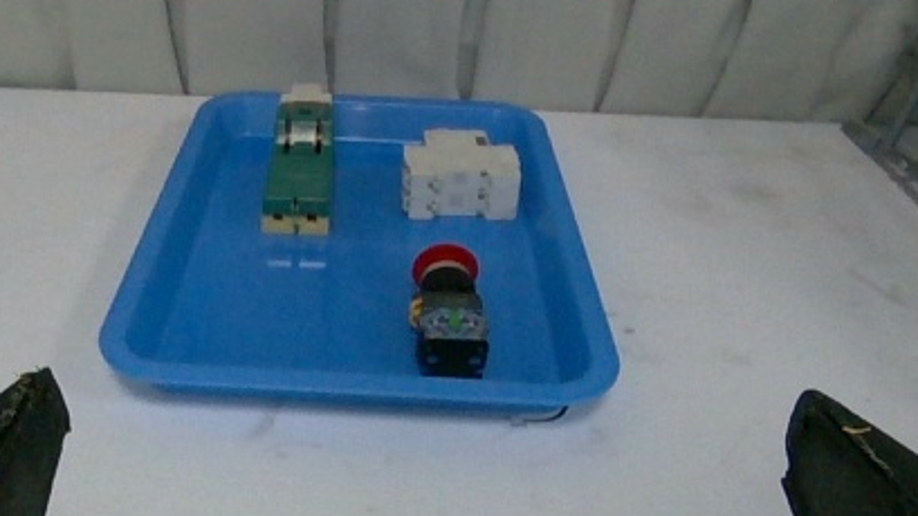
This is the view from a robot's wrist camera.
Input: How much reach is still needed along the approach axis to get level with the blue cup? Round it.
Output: I'd need a view that shows the blue cup, and this one doesn't.
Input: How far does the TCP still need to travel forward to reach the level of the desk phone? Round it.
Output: I don't see a desk phone.
